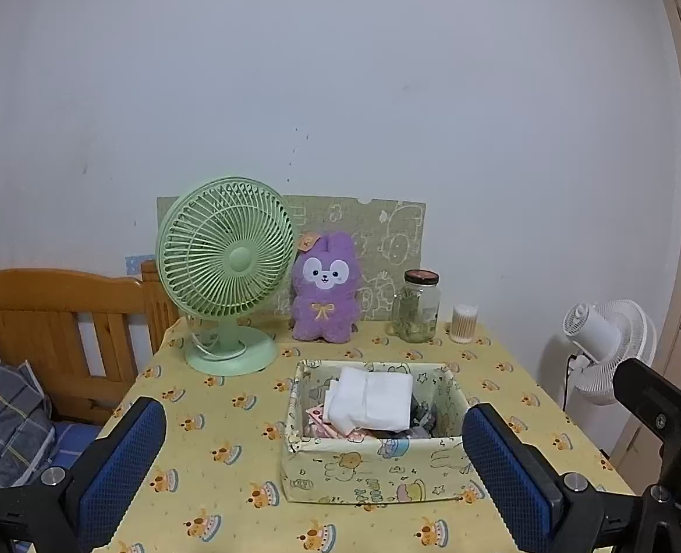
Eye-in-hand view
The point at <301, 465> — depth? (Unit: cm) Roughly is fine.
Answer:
about 30 centimeters
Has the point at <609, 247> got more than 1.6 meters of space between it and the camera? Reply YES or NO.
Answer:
NO
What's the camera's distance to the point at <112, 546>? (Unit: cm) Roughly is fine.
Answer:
about 22 centimeters
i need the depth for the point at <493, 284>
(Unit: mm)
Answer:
about 843 millimeters
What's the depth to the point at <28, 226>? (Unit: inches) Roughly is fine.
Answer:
about 26 inches
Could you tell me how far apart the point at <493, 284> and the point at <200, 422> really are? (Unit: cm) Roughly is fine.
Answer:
about 73 centimeters
